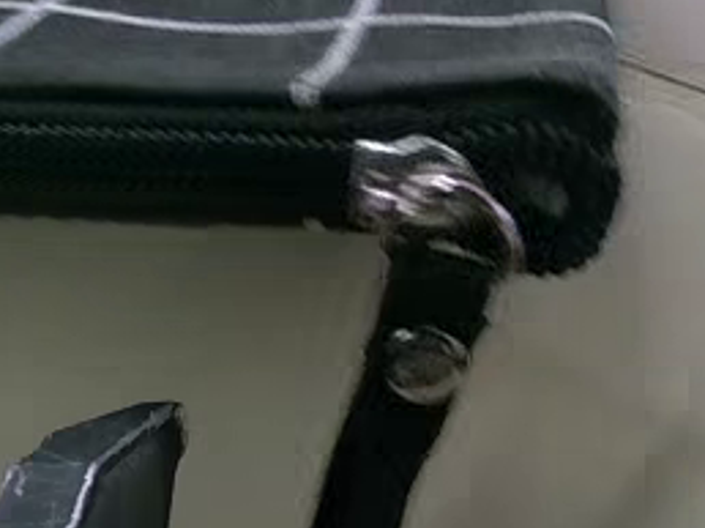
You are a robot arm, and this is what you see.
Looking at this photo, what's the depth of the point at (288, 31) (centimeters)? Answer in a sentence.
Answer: Looking through the camera, the point at (288, 31) is about 12.8 cm away.
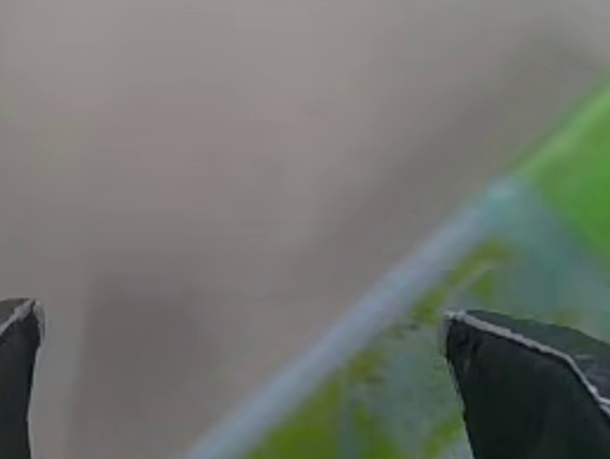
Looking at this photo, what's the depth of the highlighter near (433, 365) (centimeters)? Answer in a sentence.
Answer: Looking through the camera, the highlighter near (433, 365) is about 11.9 cm away.
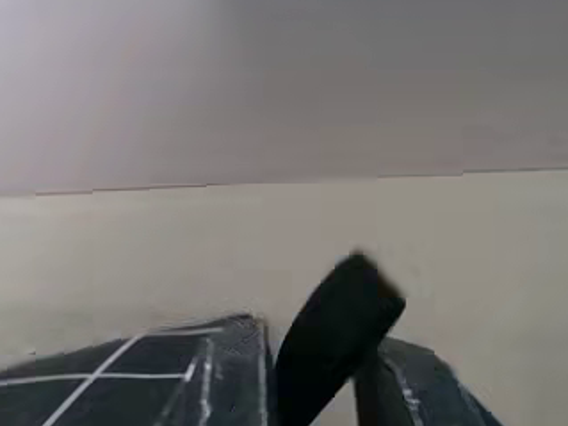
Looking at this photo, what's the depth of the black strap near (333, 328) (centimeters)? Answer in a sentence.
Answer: Looking through the camera, the black strap near (333, 328) is about 8.7 cm away.
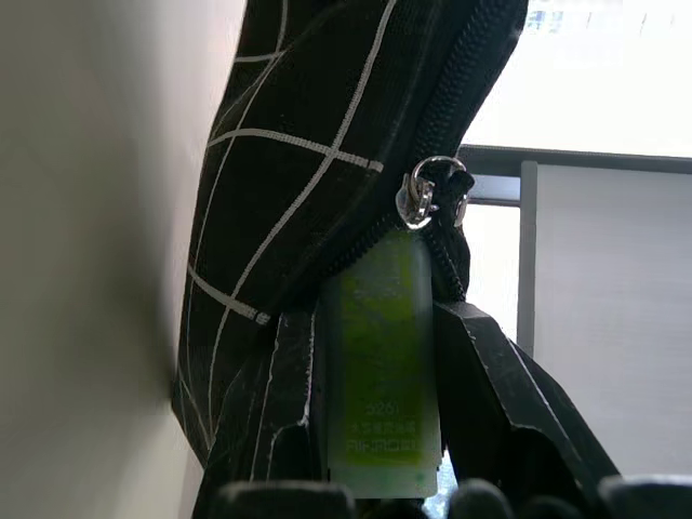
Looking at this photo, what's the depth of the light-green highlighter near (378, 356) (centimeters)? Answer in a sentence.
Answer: Looking through the camera, the light-green highlighter near (378, 356) is about 8.5 cm away.
